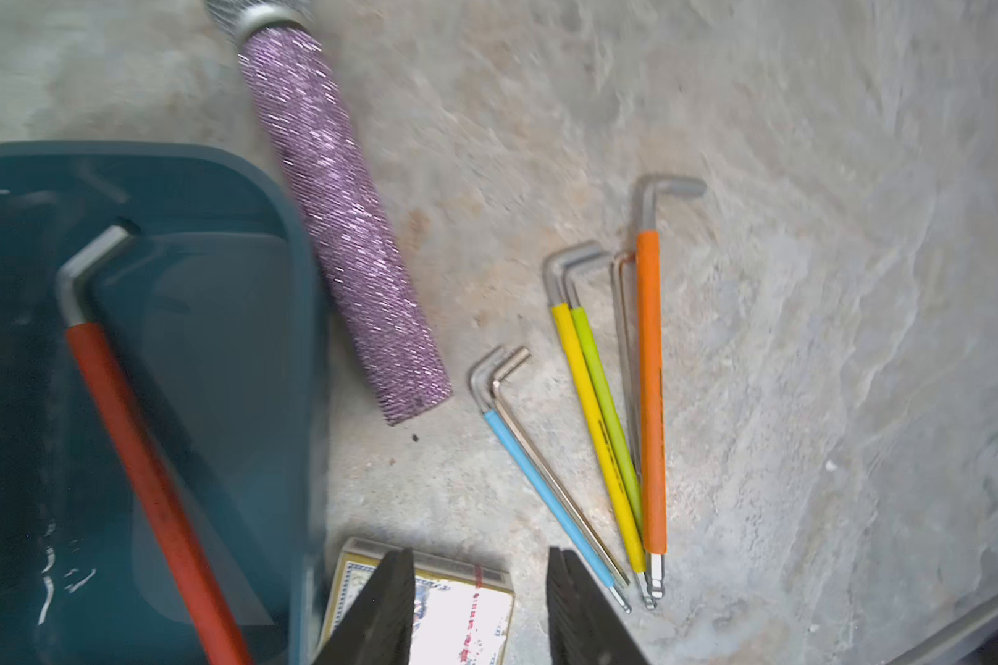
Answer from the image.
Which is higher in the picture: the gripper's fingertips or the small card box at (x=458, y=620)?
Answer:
the gripper's fingertips
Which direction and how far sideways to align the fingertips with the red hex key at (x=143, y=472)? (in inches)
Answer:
left 6.3 inches
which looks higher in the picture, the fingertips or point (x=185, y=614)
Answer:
the fingertips
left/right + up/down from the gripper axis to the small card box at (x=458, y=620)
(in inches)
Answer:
left 0.6 inches, down 4.7 inches
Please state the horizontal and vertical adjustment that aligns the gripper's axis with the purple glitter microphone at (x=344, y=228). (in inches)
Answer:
left 2.6 inches, up 1.5 inches
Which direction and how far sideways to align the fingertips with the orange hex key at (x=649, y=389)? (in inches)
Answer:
right 3.4 inches
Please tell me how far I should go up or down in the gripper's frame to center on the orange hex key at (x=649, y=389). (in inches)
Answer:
down 1.6 inches
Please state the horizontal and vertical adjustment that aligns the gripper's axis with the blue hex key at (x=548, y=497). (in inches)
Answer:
right 1.2 inches, down 3.5 inches
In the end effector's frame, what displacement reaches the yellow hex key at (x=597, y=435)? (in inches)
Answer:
right 2.3 inches, down 2.5 inches, forward 4.3 inches
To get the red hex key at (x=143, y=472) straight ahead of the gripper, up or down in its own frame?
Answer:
down
